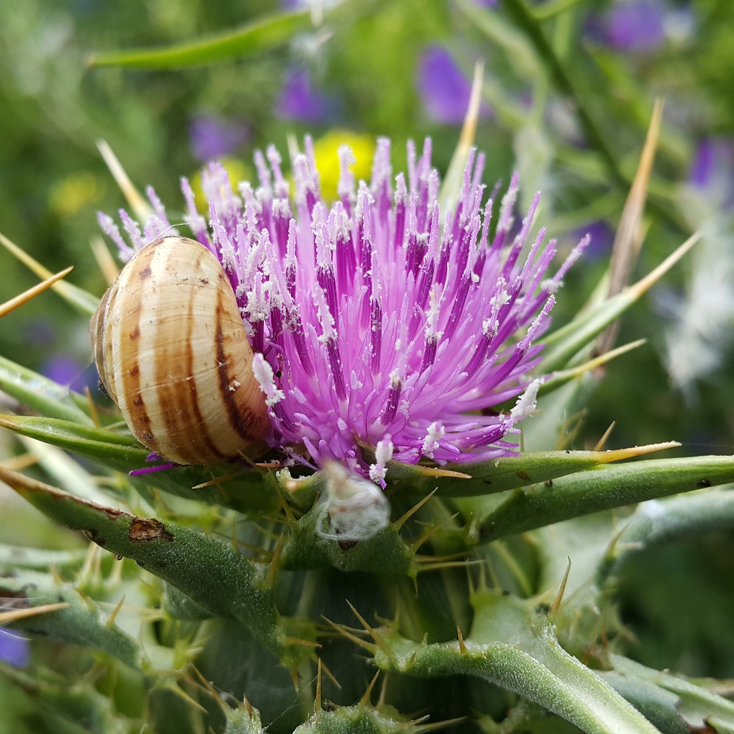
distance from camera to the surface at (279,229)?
99 mm
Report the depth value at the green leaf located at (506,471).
82 mm
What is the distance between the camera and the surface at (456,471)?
85 mm
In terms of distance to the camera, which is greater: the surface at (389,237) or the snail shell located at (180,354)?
The surface at (389,237)
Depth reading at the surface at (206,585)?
82 mm
